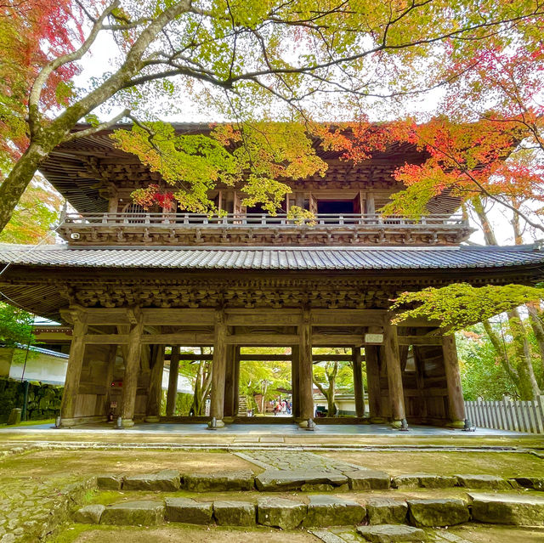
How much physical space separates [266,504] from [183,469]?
6.07ft

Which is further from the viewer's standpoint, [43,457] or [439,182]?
[439,182]

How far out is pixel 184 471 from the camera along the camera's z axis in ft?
15.9

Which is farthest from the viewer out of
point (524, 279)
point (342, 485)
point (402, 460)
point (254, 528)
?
point (524, 279)

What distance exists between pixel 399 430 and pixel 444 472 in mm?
3770

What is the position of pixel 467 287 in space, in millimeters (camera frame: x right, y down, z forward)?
(3714, 307, 6430)

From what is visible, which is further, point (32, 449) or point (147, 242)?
point (147, 242)

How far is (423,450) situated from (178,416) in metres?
8.22

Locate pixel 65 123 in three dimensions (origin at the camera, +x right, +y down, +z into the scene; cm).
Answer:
(-298, -214, 489)

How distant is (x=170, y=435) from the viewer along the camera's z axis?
7590 mm

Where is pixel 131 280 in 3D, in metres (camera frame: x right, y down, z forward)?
(-3.62, 0.24, 8.70)

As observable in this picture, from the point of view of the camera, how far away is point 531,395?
41.4 ft

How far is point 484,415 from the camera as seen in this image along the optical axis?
10.4 meters

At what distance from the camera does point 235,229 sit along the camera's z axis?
1162 cm

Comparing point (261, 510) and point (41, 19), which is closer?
point (261, 510)

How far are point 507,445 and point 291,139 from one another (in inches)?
335

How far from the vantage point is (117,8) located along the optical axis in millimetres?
6684

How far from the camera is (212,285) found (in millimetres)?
8875

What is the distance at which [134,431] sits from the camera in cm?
805

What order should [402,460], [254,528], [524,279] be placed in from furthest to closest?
1. [524,279]
2. [402,460]
3. [254,528]

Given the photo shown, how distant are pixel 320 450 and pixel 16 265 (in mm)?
8227

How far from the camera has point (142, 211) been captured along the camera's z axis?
516 inches

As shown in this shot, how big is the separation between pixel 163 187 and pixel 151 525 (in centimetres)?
1139
